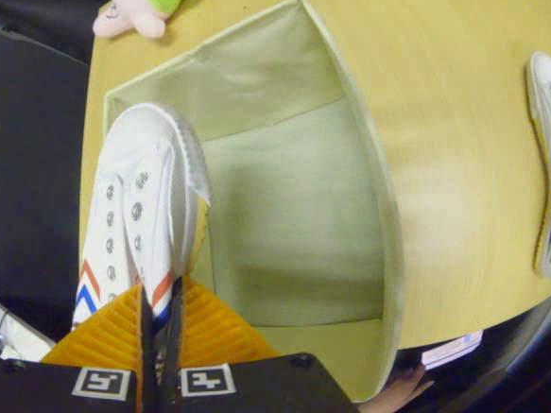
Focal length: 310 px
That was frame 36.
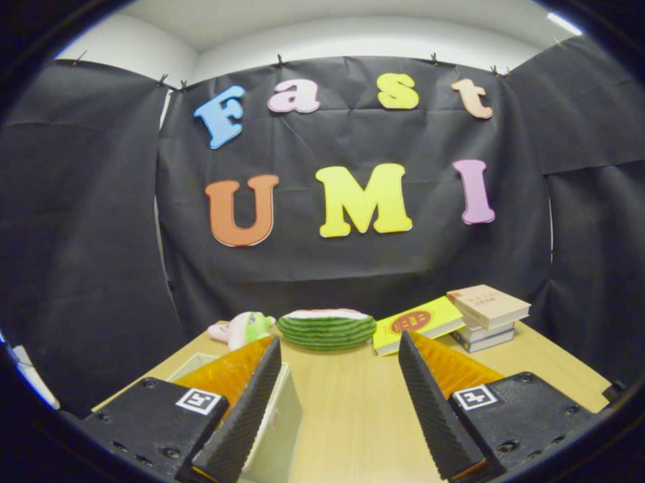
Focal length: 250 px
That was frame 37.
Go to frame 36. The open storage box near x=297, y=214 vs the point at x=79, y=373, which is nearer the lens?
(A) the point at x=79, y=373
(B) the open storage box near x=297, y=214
A
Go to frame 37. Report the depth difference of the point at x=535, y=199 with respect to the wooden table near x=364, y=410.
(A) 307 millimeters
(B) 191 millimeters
A
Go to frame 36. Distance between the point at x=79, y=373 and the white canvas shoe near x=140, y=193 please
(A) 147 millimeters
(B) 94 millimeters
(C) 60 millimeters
B
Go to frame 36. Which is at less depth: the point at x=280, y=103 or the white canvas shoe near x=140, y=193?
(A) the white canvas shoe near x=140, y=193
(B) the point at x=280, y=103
A
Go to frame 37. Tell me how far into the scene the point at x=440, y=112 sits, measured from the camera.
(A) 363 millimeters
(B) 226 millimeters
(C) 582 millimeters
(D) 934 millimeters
C
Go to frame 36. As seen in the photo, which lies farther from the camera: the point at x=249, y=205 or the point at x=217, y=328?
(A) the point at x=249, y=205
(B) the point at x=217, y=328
A
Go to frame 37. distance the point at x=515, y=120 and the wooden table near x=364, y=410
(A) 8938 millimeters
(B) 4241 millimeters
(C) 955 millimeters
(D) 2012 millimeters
C
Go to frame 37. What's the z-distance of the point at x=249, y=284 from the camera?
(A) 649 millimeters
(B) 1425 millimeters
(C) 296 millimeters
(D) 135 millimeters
A
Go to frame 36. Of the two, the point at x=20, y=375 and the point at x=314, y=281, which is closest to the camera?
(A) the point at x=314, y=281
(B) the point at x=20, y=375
B
